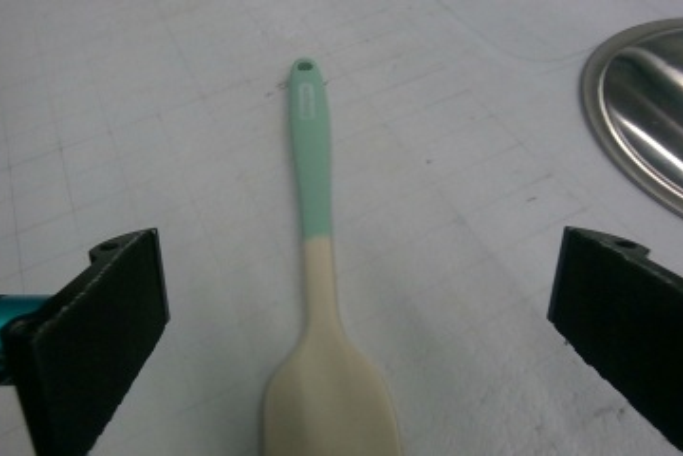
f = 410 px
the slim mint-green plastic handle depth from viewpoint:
20 centimeters
